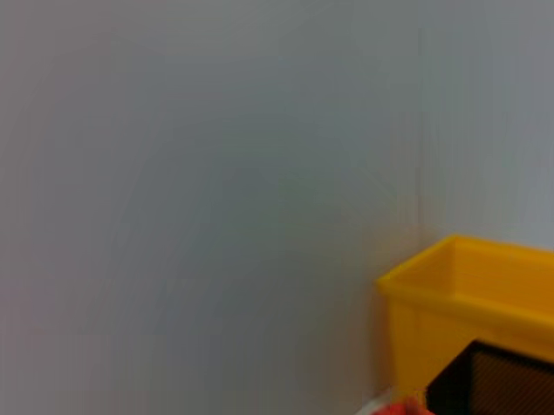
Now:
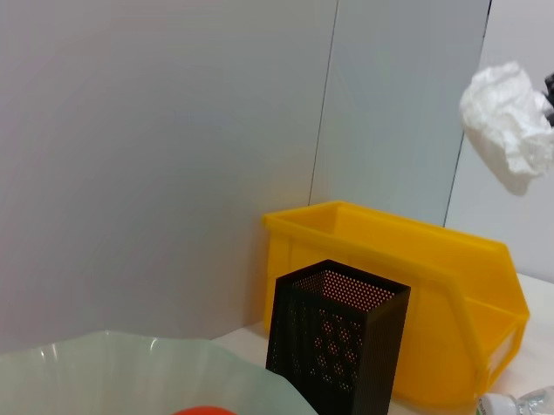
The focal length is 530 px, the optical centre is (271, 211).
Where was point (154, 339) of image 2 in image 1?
out of view
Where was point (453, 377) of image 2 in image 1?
out of view
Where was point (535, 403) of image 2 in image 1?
out of view
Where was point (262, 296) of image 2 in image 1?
[386, 362]
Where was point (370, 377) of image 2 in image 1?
out of view
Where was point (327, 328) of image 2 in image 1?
out of view
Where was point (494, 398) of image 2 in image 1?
out of view
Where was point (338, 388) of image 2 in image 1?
out of view
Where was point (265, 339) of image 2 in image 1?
out of view
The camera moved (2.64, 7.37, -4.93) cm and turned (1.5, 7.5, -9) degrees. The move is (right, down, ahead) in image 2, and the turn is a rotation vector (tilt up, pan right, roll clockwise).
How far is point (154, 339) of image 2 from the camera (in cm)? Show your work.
In image 1: out of view, so can't triangulate
Estimated depth: about 38.3 cm
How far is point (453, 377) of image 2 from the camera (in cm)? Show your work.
In image 1: out of view, so can't triangulate
Estimated depth: about 41.0 cm
